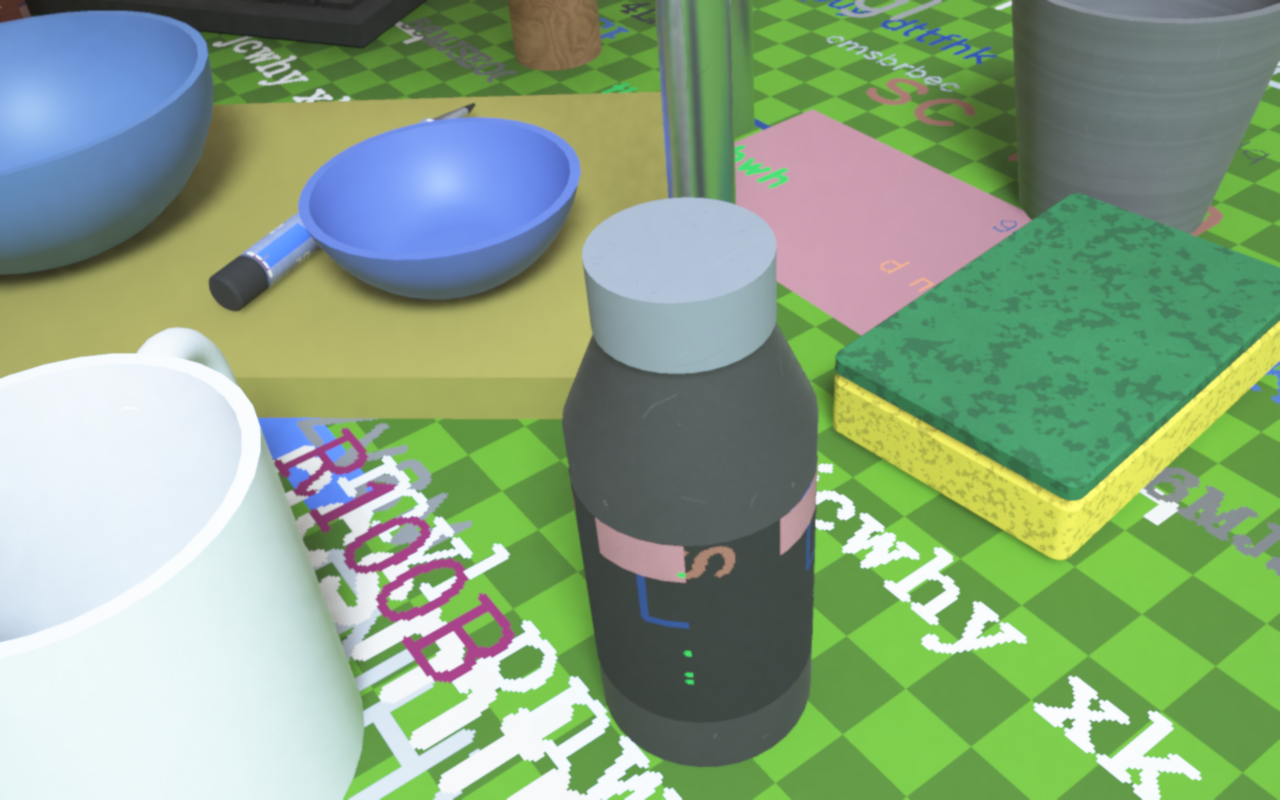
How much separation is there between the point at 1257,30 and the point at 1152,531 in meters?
0.14

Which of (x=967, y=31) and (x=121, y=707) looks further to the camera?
(x=967, y=31)

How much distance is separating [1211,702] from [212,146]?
36.6cm

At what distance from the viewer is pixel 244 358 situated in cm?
32.6

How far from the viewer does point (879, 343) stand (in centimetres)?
29.2

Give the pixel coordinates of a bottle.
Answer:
(694, 483)

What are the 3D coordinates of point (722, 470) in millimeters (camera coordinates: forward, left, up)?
(184, -13, -11)

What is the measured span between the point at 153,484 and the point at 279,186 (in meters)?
0.19

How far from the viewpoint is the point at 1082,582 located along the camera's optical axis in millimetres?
261

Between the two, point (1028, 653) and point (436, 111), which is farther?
point (436, 111)

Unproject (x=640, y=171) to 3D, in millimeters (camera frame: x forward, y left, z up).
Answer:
(391, 0, 76)

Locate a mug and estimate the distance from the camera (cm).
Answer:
(189,639), 18.3 cm

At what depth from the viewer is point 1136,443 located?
26.1cm

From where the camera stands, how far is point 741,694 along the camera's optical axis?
21.9 centimetres

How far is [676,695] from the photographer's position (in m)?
0.22

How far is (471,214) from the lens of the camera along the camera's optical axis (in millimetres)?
369

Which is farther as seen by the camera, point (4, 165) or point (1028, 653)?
point (4, 165)

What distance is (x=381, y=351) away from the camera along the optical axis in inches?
12.74

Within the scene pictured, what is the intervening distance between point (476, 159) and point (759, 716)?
212 mm
